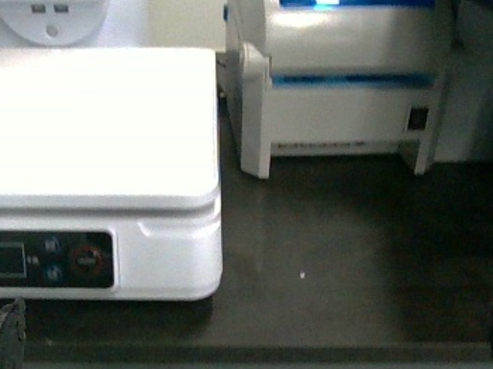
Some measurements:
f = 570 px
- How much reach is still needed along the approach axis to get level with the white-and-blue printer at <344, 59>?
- 0.371 m
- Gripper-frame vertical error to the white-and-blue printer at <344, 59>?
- 0.066 m down
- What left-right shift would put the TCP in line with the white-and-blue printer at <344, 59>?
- 0.102 m right
